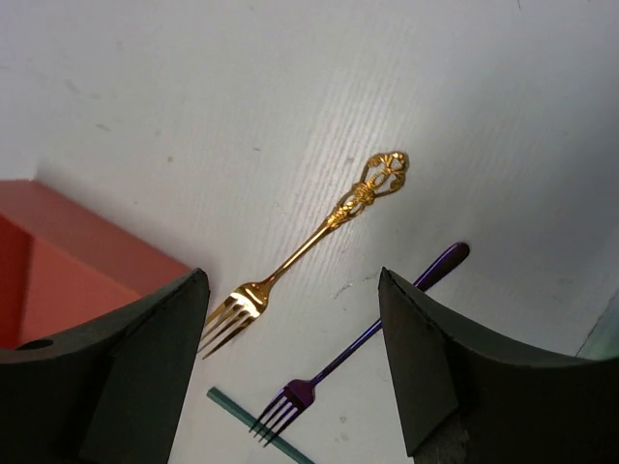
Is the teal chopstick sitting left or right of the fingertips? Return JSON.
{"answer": "left"}
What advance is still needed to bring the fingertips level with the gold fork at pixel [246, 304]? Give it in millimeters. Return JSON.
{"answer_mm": 62}
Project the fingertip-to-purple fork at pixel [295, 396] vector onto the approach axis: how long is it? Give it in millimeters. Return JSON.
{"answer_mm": 7}
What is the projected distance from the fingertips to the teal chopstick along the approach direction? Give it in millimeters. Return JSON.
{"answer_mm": 16}
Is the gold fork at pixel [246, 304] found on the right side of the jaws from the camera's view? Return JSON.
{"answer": false}
